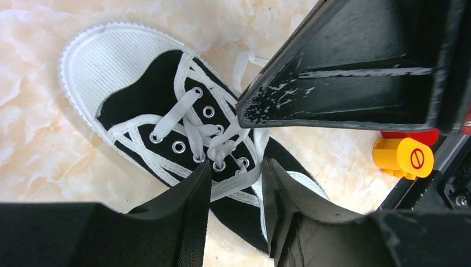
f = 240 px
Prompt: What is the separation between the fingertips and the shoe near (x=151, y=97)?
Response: 7.4 centimetres

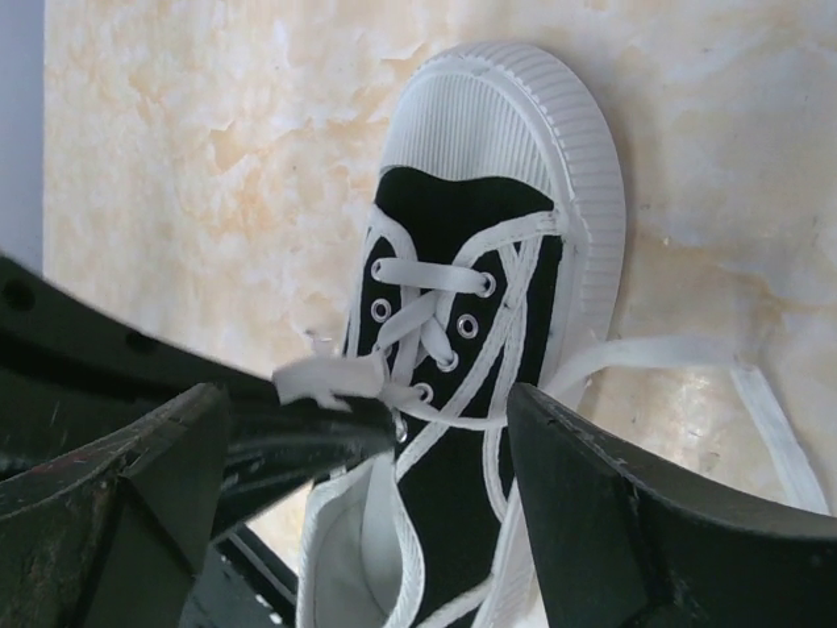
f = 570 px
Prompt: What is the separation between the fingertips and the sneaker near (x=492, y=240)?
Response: 7.3 centimetres

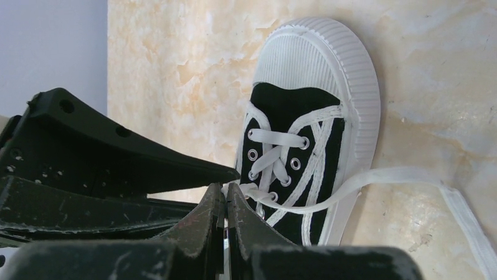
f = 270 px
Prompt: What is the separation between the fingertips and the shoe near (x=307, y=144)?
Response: 6.4 centimetres

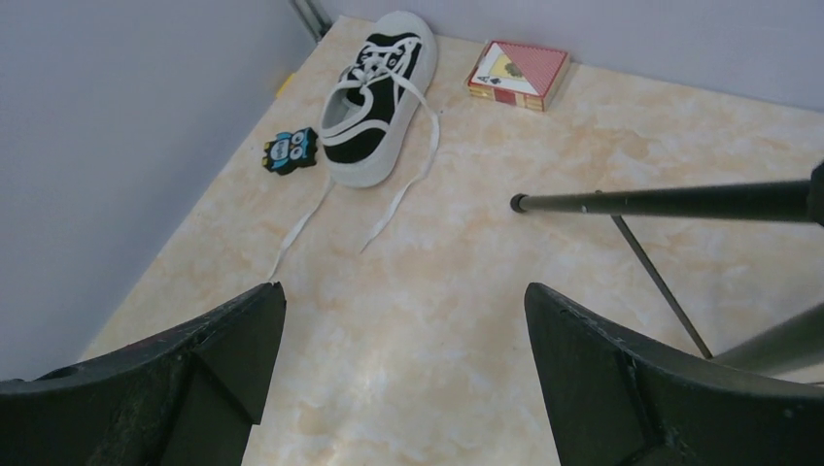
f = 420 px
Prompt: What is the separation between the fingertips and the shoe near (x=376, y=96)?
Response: 34.0 centimetres

